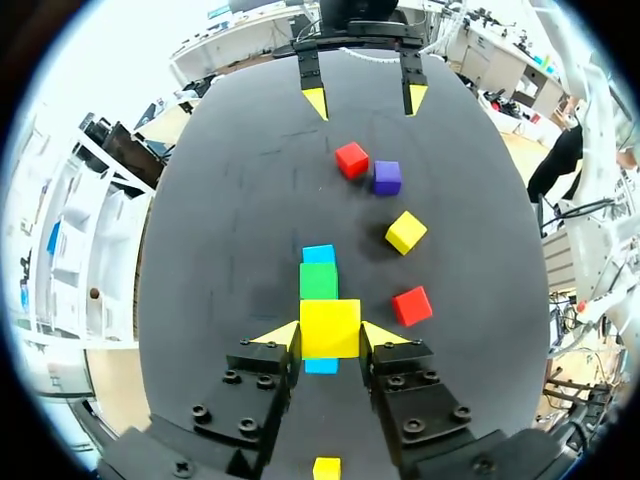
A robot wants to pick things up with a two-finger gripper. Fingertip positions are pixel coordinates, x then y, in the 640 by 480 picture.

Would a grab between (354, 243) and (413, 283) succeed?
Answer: No

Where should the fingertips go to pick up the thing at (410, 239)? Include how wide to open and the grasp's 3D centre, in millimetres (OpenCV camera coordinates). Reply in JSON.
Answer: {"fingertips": [[376, 215], [431, 255]], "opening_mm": 78, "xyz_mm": [84, -10, 228]}

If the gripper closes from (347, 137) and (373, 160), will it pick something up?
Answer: No

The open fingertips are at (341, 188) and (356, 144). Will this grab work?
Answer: Yes

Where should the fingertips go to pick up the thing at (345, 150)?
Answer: [[333, 174], [370, 157]]

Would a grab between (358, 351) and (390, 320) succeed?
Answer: No

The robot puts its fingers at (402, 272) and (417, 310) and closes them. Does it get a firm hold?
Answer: No

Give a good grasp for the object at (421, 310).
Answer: [[386, 316], [429, 296]]

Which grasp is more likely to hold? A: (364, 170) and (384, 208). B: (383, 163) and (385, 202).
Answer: B

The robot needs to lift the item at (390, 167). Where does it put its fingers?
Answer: [[365, 181], [405, 183]]

